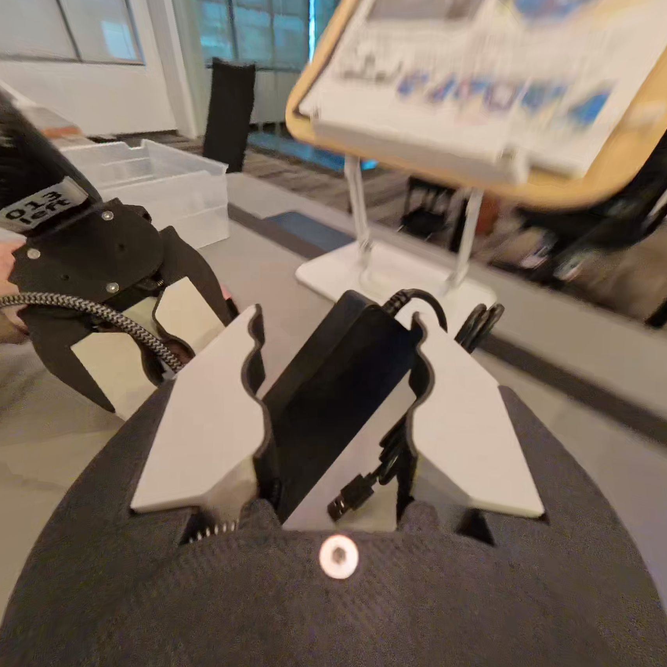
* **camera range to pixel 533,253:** 229 cm.
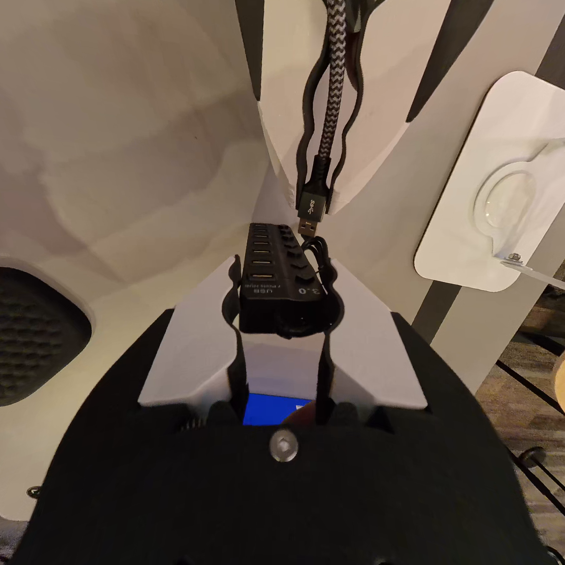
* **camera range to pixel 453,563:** 4 cm.
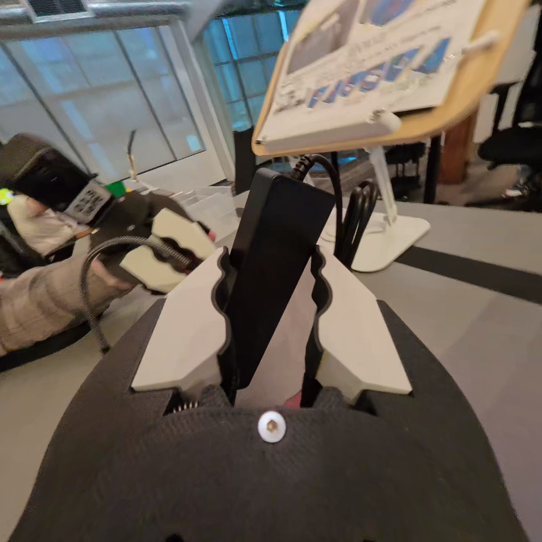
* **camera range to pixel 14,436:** 25 cm.
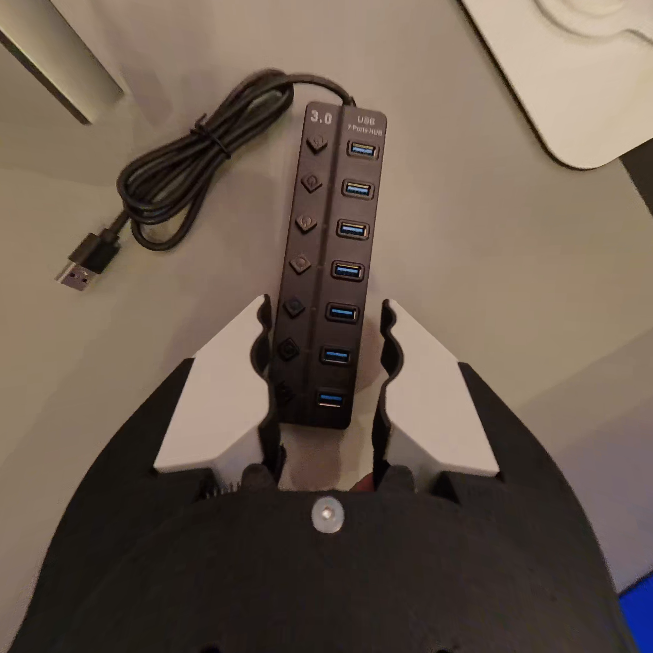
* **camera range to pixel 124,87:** 16 cm.
